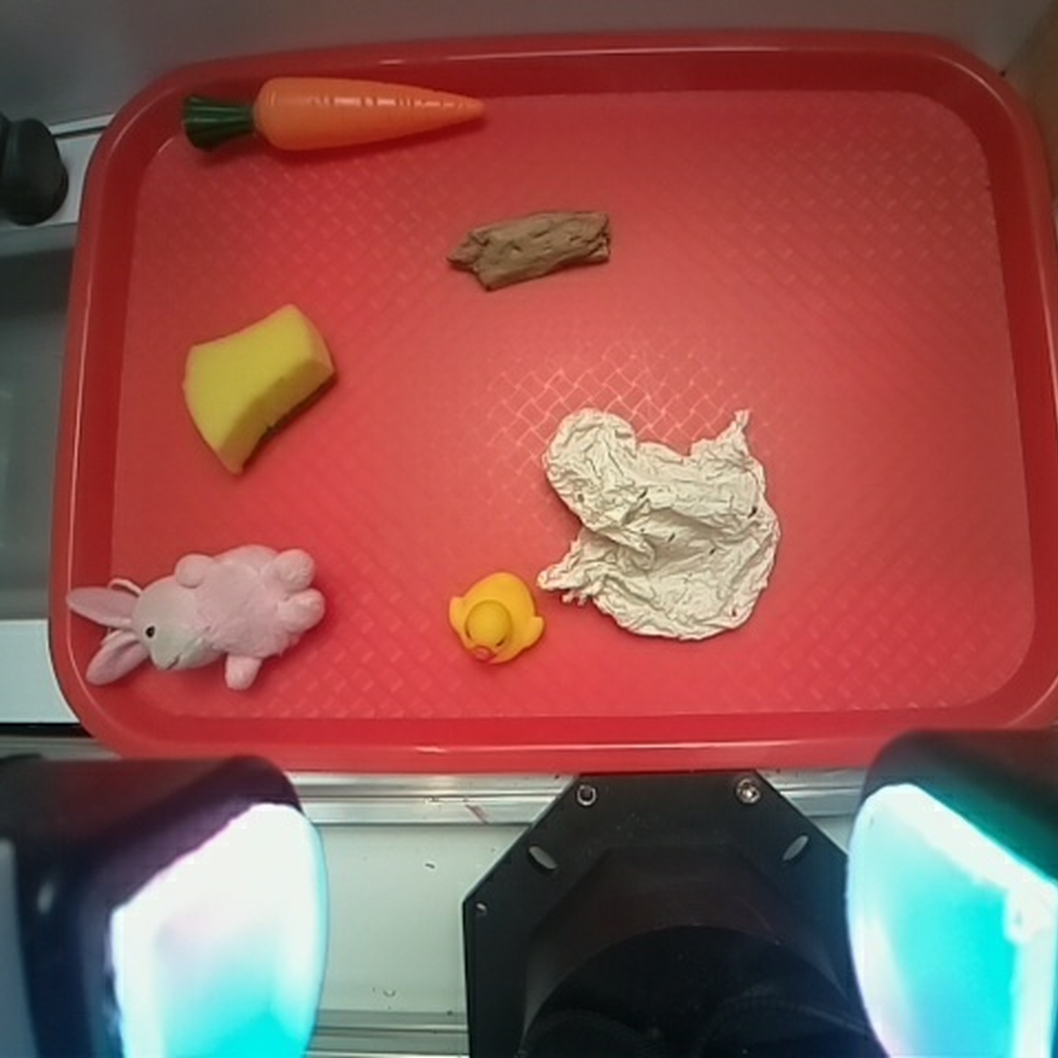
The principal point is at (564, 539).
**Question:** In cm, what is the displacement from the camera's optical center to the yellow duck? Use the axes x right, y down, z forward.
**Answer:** (-2.5, 2.9, 27.0)

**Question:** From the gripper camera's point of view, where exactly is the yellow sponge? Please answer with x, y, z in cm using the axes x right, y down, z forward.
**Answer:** (-11.6, -5.8, 27.0)

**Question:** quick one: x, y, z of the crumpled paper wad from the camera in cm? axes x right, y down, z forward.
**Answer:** (3.5, -0.5, 26.5)

